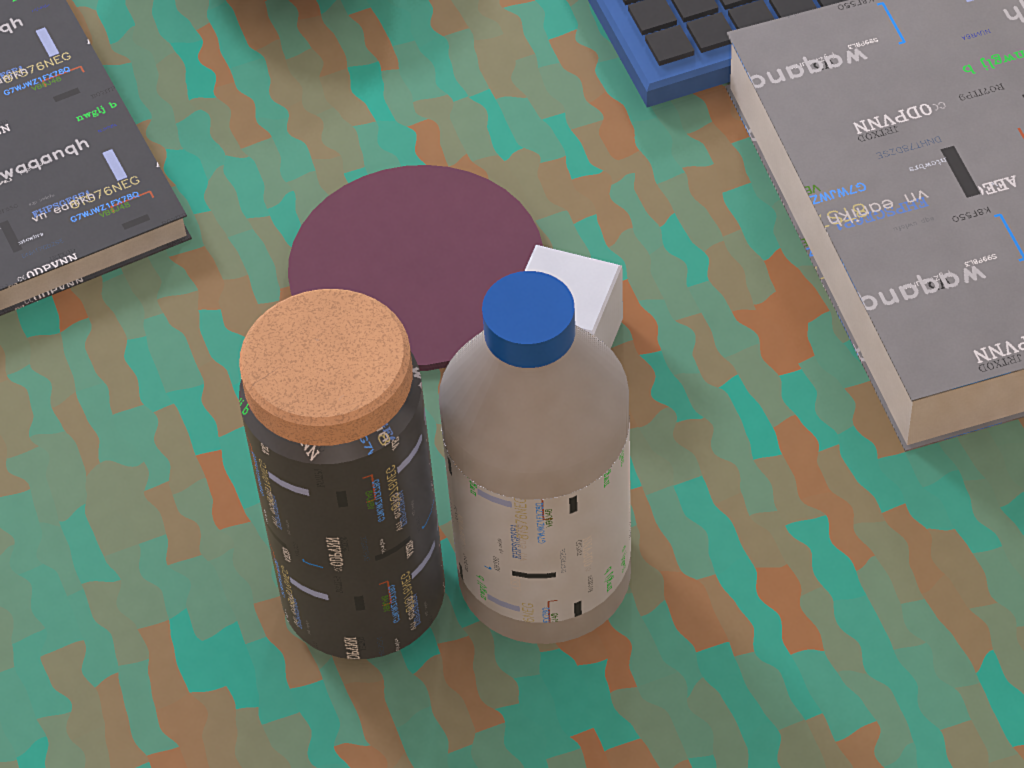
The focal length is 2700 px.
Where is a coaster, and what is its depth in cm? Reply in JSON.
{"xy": [417, 250], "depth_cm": 108.8}
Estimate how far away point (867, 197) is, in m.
1.056
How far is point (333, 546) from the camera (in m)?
0.913
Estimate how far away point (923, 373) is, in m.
1.004
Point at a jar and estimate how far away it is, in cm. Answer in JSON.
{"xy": [343, 471], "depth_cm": 87.8}
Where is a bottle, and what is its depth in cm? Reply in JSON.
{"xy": [538, 466], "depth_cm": 89.1}
